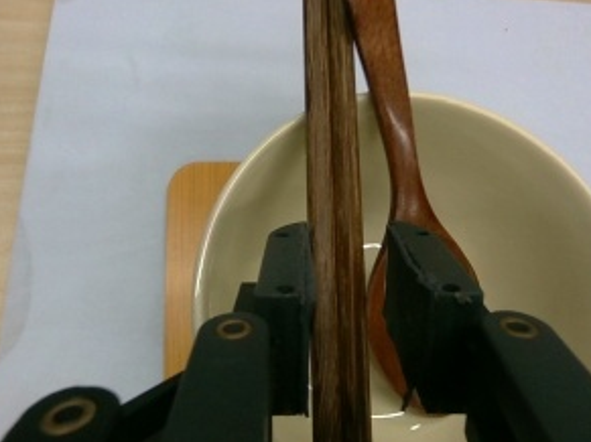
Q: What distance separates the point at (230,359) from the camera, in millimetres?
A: approx. 62 mm
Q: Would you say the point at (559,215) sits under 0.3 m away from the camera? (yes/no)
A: yes
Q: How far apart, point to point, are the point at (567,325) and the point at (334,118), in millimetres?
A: approx. 100 mm
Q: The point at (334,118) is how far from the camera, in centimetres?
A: approx. 9.8 cm
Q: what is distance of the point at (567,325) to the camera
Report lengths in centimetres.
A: approx. 13.2 cm
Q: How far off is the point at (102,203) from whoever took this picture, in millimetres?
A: approx. 180 mm
